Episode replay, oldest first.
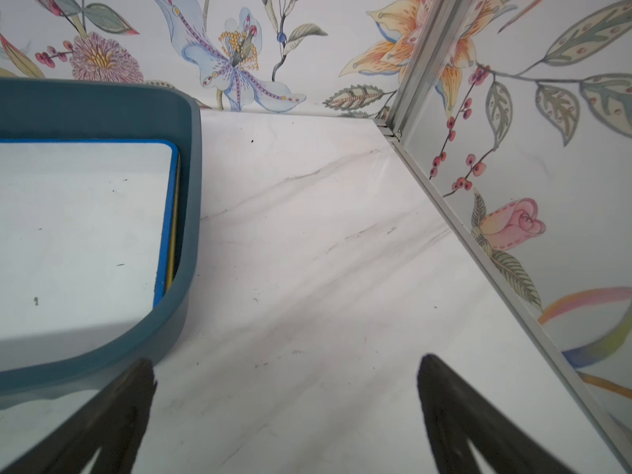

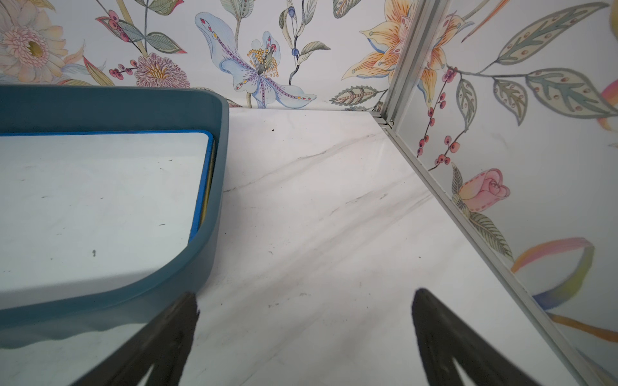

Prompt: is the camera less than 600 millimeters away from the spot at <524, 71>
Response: Yes

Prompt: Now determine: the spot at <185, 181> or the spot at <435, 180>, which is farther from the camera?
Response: The spot at <435, 180>

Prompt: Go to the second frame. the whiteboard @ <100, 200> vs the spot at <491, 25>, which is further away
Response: The spot at <491, 25>

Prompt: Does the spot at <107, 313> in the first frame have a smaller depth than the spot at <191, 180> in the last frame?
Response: Yes

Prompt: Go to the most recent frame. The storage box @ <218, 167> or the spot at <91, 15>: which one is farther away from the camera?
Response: The spot at <91, 15>

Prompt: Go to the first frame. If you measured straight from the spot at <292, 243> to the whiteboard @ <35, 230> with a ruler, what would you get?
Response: Roughly 205 millimeters

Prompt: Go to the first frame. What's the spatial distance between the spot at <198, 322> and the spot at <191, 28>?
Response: Roughly 352 millimeters

